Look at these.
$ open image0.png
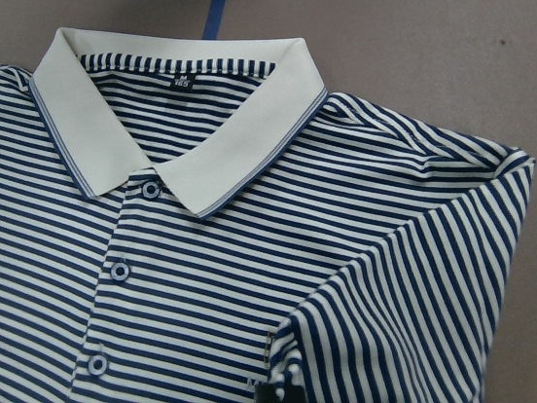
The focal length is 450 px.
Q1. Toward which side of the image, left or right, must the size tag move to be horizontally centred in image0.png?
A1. right

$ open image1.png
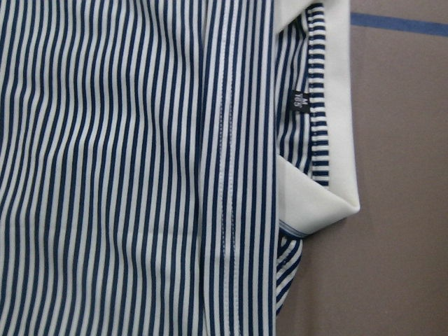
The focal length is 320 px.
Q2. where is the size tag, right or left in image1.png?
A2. right

